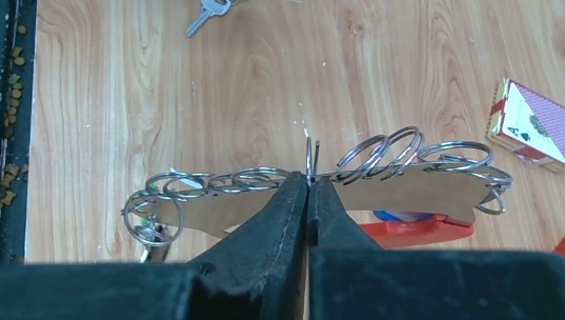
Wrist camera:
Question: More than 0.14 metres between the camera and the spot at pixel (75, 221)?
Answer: yes

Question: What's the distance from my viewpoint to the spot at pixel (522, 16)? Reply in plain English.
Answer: Somewhere near 0.485 metres.

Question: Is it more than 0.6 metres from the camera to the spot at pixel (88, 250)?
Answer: no

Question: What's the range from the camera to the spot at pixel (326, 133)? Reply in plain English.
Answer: About 0.400 metres.

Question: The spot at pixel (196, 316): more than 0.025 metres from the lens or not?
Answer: yes

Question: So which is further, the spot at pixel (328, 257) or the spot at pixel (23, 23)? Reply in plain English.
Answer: The spot at pixel (23, 23).

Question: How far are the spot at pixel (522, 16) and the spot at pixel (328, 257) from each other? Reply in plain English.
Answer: 0.554 metres

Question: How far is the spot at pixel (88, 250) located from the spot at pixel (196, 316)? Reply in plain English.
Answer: They're about 0.330 metres apart.

